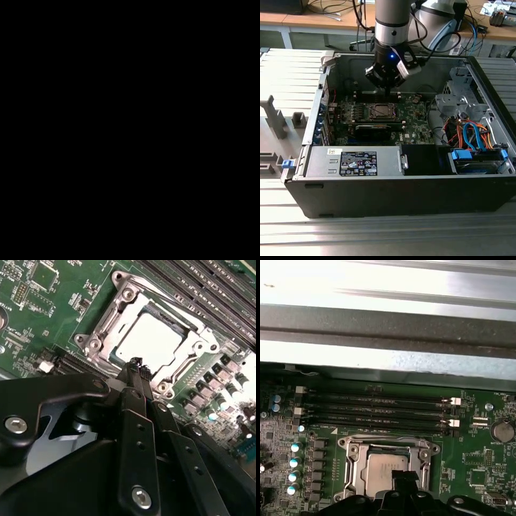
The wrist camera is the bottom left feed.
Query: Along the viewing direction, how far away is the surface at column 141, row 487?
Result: Looks like 66 mm.
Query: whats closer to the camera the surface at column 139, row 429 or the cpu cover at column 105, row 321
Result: It's the surface at column 139, row 429.
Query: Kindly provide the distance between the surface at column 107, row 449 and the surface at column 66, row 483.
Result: roughly 22 mm
